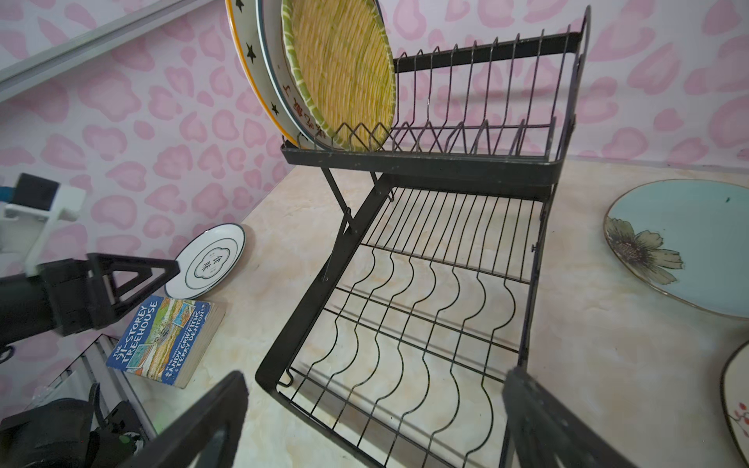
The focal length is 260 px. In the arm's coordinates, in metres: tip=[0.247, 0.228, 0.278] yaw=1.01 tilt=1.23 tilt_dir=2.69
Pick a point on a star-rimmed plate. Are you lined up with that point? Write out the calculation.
Star-rimmed plate: pixel (251, 77)
Spot straight below the gripper: (446, 458)
Offset right in the image ≈ -0.087 m
Offset up in the image ≈ 0.218 m
Image right, in the arm's axes = (cos(yaw), sin(yaw)) = (cos(1.01), sin(1.01)) = (0.532, 0.847)
Image up, in the arm's axes = (-sin(yaw), cos(yaw)) = (-0.847, 0.532)
Move = offset right × image right + offset up × image up = -0.087 × (0.532, 0.847) + 0.218 × (-0.847, 0.532) = (-0.231, 0.042) m
Target = tip + move = (0.247, 0.228) + (-0.231, 0.042) = (0.016, 0.270) m
Distance to move = √((-0.231)² + 0.042²) = 0.235 m
Lined up (within 0.02 m)? 0.235 ≥ 0.02, so no
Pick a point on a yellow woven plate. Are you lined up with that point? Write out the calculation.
Yellow woven plate: pixel (344, 68)
Spot straight below the gripper: (446, 458)
Offset right in the image ≈ -0.024 m
Offset up in the image ≈ 0.309 m
Image right, in the arm's axes = (cos(yaw), sin(yaw)) = (cos(1.01), sin(1.01)) = (0.532, 0.847)
Image up, in the arm's axes = (-sin(yaw), cos(yaw)) = (-0.847, 0.532)
Move = offset right × image right + offset up × image up = -0.024 × (0.532, 0.847) + 0.309 × (-0.847, 0.532) = (-0.274, 0.144) m
Target = tip + move = (0.247, 0.228) + (-0.274, 0.144) = (-0.027, 0.372) m
Distance to move = √((-0.274)² + 0.144²) = 0.310 m
Lined up (within 0.02 m)? 0.310 ≥ 0.02, so no
